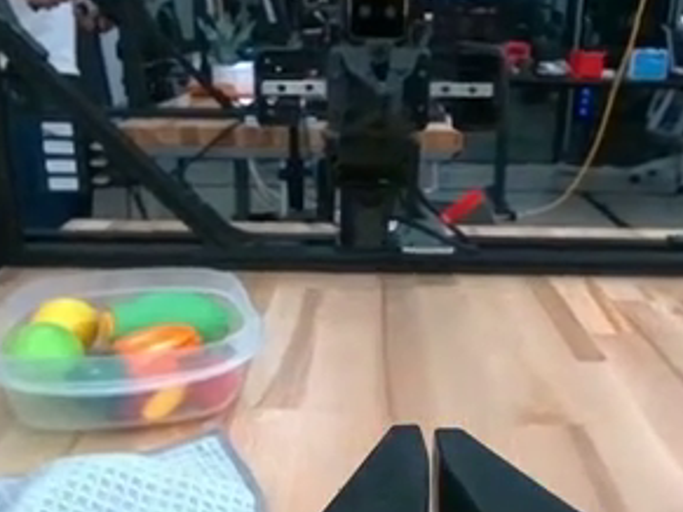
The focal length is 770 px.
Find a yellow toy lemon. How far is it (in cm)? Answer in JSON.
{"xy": [62, 311], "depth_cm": 48.0}
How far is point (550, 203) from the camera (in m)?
4.726
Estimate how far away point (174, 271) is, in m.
0.738
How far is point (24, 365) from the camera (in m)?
0.429
